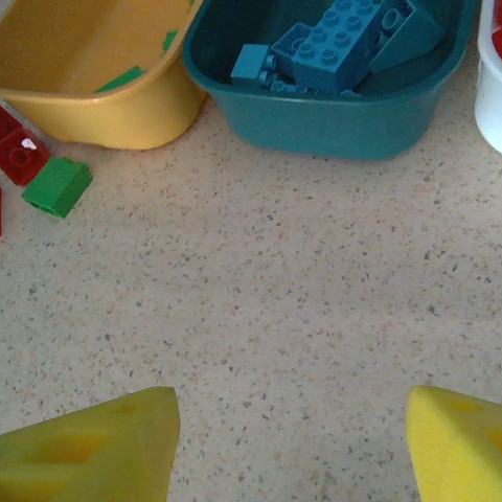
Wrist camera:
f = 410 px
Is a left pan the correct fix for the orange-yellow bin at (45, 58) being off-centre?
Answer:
yes
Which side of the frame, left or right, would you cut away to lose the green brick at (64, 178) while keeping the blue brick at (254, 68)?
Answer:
left
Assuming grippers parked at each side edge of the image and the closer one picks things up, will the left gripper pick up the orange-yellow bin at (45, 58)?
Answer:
yes
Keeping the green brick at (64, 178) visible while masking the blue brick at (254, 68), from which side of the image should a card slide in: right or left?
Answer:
right
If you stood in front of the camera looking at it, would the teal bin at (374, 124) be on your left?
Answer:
yes
